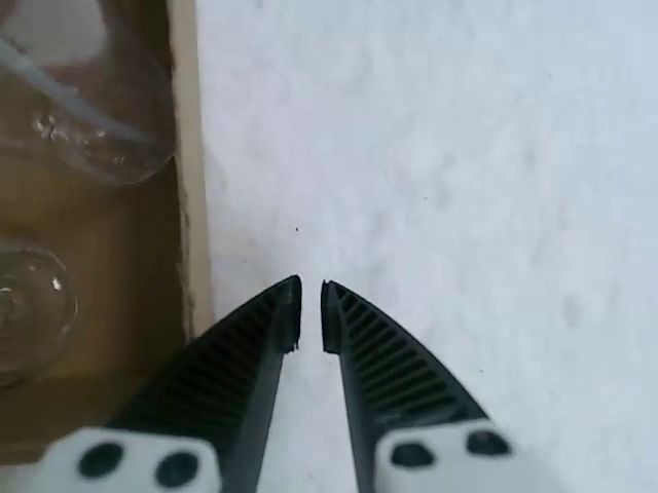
* **depth reading for point (x=636, y=173) (cm):** 17.4
* **depth reading for point (x=432, y=271) (cm):** 16.4
* **depth reading for the bottle at (x=83, y=114) (cm):** 15.6
* **depth reading for point (x=332, y=257) (cm):** 16.1
* **depth reading for point (x=250, y=120) (cm):** 16.1
